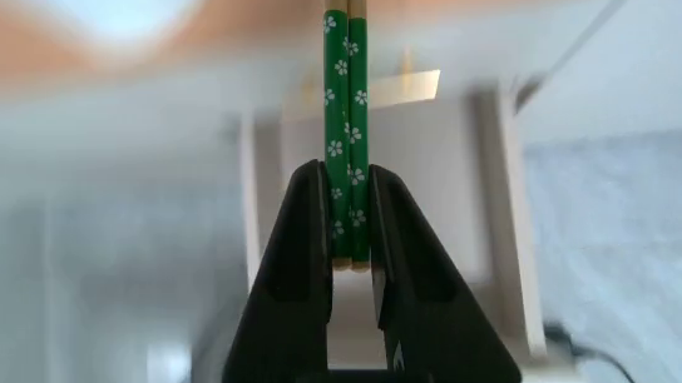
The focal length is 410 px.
Of point column 499, row 292 and point column 11, row 59, which one is farther from the camera?
Point column 499, row 292.
How big is the depth gap between point column 278, row 88 and point column 60, row 74? Don't use digits.
Seventy-one millimetres.
How much distance separates the camera from point column 508, row 25? Don't use digits.
Three hundred eighteen millimetres.
Depth of point column 75, row 262 from the viewer? Don't use digits.
One thousand one hundred sixty-two millimetres.
Quick sanity check: point column 89, row 205 more than 500 millimetres out from the camera?
Yes.
how far is point column 11, row 59 from point column 499, row 292 in real life
Don't use digits.
Six hundred thirty-six millimetres.
Between point column 89, row 205 and point column 508, row 25, how far is it? Don't use digits.
One thousand two hundred twenty-two millimetres.
